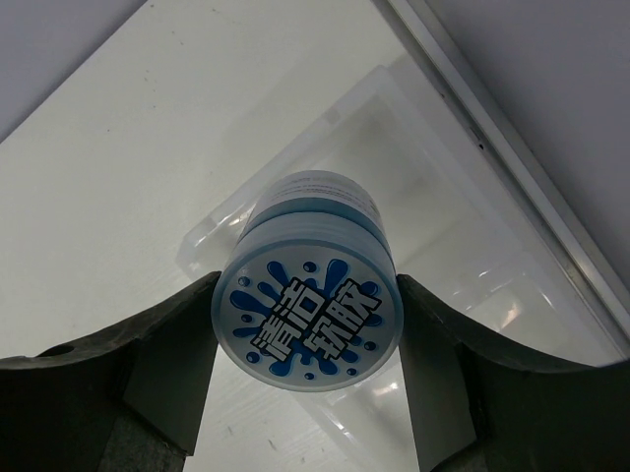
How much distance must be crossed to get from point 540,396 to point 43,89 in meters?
0.37

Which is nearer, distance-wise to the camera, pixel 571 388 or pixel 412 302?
pixel 571 388

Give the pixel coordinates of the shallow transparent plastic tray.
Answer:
[464, 236]

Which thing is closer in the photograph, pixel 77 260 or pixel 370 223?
pixel 370 223

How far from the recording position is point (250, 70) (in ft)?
0.90

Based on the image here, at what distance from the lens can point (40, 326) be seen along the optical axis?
325 millimetres

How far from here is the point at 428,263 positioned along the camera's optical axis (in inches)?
11.08

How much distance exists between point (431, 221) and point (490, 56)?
117mm

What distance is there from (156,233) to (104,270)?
0.06m

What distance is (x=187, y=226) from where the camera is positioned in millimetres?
299

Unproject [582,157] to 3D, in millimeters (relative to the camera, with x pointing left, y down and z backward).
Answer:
(-161, -47, -238)

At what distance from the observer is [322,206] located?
0.14 meters

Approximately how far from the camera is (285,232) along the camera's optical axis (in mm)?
117

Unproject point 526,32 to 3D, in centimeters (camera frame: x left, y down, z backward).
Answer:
(-11.1, -11.0, -21.0)

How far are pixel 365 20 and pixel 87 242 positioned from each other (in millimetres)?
272

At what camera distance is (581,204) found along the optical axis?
10.62 inches

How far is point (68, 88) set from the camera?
0.29 metres

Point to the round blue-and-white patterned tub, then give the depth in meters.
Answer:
(306,335), 0.125 meters

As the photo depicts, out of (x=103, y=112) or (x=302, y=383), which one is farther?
(x=103, y=112)
